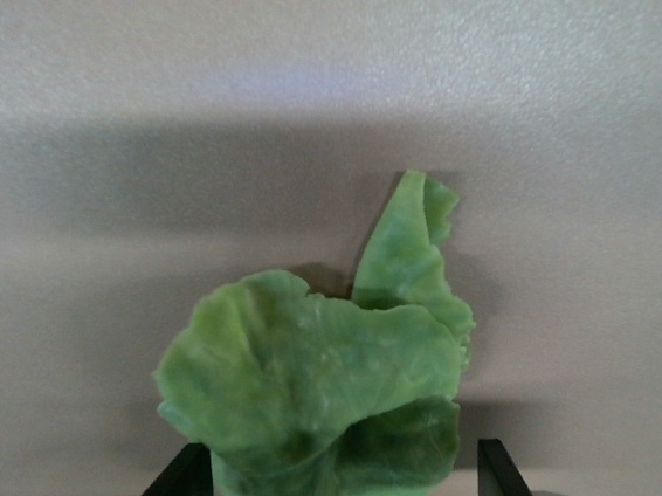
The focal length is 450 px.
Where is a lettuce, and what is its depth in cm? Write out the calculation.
Location: (316, 385)
Edge pixels: (287, 271), (424, 495)
Size in pixels = sqrt((424 - 287)^2 + (495 - 271)^2) = 263 px
Physical size: about 7.9 cm
Distance from the camera = focal length * physical size / size in pixels = 450 * 7.9 / 263 = 13.5 cm
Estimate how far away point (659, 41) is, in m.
0.114
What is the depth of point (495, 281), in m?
0.136
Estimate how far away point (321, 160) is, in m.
0.125
